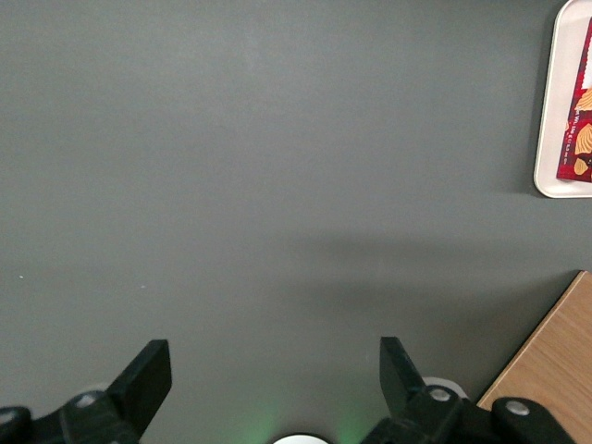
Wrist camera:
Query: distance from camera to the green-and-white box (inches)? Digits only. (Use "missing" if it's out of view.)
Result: missing
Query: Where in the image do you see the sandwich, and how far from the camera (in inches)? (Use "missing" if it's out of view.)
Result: missing
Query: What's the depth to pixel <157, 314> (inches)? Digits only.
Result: 23.5
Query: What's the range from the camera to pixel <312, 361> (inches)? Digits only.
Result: 24.0
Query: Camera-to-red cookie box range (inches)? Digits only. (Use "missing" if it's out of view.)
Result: 19.4
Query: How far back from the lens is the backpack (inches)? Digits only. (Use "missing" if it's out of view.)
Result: missing
